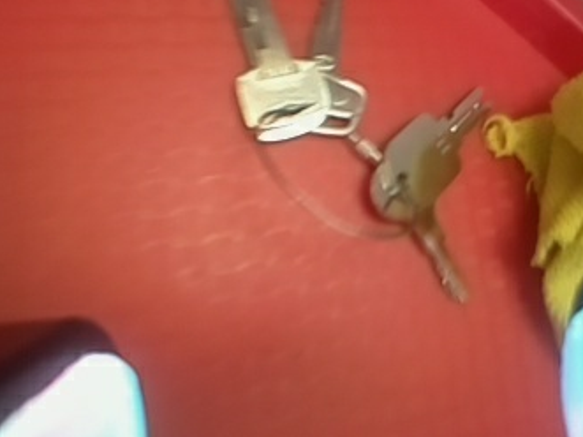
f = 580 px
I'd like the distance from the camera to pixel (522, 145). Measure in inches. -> 7.2
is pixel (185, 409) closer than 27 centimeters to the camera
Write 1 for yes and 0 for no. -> 1
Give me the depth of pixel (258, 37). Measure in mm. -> 175
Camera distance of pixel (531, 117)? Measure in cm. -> 18.5
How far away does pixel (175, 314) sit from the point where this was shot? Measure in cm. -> 16.3
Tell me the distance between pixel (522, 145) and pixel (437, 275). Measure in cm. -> 5.2
